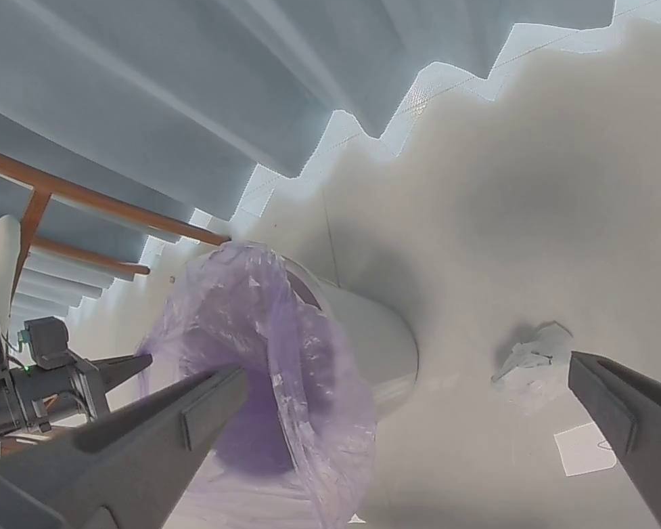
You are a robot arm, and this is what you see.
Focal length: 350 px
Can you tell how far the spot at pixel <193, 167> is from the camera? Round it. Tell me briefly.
About 0.65 m.
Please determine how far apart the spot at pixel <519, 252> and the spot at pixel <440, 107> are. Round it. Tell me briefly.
Estimated: 0.30 m.
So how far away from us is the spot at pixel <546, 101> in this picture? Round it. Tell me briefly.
About 0.45 m from the camera.
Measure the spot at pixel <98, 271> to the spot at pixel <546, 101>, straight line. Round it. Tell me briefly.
Looks like 1.10 m.
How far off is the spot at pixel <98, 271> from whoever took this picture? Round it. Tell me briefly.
I'd say 0.89 m.
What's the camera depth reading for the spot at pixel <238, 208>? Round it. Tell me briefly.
It's 0.81 m away.
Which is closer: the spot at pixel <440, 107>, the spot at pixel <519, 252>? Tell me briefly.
The spot at pixel <519, 252> is closer to the camera.
